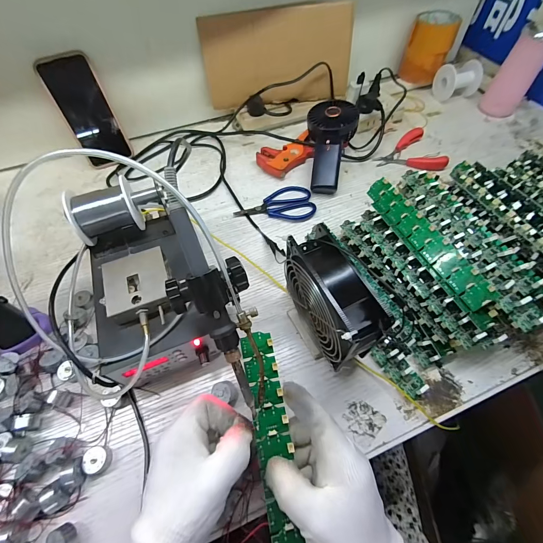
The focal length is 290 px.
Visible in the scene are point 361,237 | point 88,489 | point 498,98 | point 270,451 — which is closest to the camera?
point 270,451

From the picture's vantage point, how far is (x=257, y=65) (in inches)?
20.53

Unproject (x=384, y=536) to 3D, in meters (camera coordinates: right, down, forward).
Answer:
(0.082, 0.193, 0.218)

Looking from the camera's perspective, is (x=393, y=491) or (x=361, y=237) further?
(x=393, y=491)

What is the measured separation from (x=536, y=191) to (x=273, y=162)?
1.224ft

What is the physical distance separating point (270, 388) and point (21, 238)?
0.45 metres

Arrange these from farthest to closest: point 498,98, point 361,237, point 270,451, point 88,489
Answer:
point 498,98, point 361,237, point 88,489, point 270,451

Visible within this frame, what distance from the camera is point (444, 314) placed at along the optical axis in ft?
1.09

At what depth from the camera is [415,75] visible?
1.986 feet

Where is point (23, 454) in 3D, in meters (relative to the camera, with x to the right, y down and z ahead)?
(-0.247, 0.182, 0.293)

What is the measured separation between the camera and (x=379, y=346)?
349 mm

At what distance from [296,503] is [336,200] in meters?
0.40

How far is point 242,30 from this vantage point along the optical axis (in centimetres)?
48.0

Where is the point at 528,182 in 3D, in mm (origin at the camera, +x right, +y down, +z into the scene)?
(344, -120, 393)

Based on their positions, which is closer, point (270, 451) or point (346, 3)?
point (270, 451)

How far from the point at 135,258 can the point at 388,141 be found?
48.4 centimetres

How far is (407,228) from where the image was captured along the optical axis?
1.190 ft

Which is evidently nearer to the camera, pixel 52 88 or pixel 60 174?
pixel 52 88

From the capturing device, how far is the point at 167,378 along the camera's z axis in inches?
13.41

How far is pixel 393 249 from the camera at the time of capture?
0.38 metres

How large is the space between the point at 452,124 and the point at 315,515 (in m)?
0.67

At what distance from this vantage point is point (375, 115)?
55.3 centimetres

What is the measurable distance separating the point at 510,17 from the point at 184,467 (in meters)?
0.92
